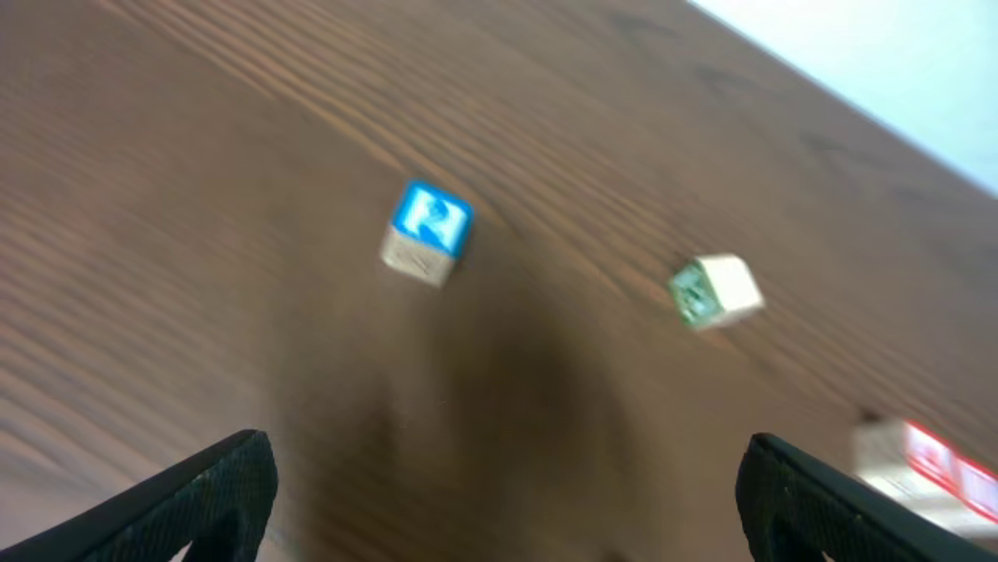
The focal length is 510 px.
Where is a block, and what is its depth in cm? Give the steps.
Pixel: (431, 220)
Endpoints: (408, 274), (446, 193)
Apparent span = sqrt((446 - 408)**2 + (274 - 193)**2) = 89 px
Real span ~ 4.1 cm
Distance = focal length * real span / apparent span = 510 * 4.1 / 89 = 23.5 cm
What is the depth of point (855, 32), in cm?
46.5
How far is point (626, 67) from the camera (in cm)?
38.2
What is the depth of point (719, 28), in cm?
46.5
